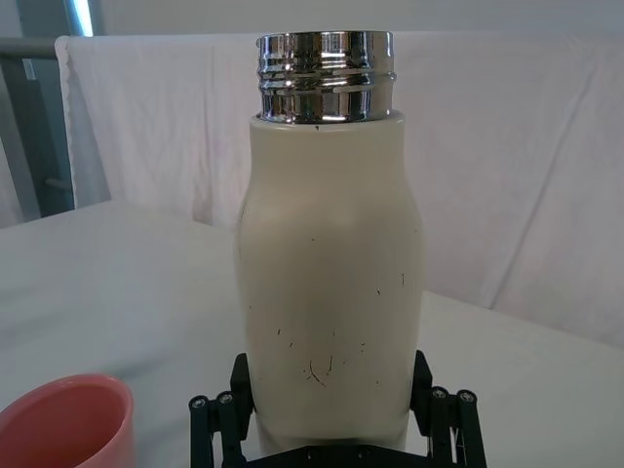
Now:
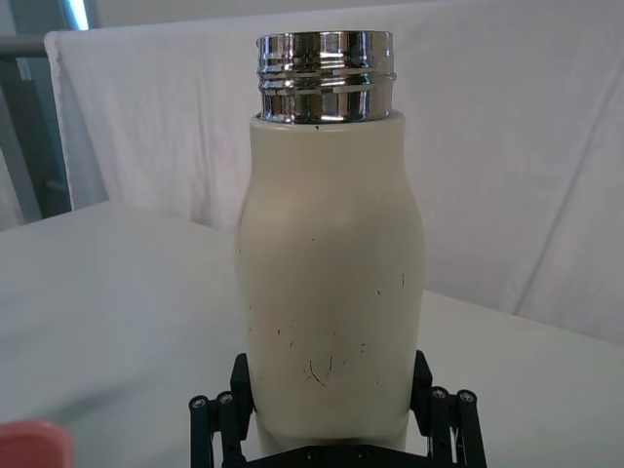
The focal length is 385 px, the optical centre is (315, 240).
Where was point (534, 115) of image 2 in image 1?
[509, 133]
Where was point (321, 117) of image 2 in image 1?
moved
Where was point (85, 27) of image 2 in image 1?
[90, 33]
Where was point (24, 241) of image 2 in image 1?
[36, 235]
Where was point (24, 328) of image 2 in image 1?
[48, 313]
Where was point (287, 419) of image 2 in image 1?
moved
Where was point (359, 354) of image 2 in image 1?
moved
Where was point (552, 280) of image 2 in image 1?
[524, 279]
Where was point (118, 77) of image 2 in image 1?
[127, 82]
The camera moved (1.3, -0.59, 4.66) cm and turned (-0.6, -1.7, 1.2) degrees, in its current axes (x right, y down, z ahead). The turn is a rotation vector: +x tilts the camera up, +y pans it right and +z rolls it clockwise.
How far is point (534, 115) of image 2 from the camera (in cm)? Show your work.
Match in image 1: (509, 133)
Lens distortion: small
Corrected for the turn = (509, 133) rotated by (0.6, 1.7, -1.2) degrees = (522, 123)
Disparity in x = 522 - 534 = -12 px
Pixels from centre = 522 - 315 = 207 px
Depth = (focal length * move right - pixels from centre * move ahead) / disparity = (385 * 1.3 - 207 * 4.66) / (-12) = (500.5 - 964.62) / (-12) = -464.12 / (-12) = 38.7 cm
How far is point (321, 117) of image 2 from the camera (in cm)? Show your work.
Match in image 1: it moved, so can't triangulate
Depth ≈ 10.2 cm
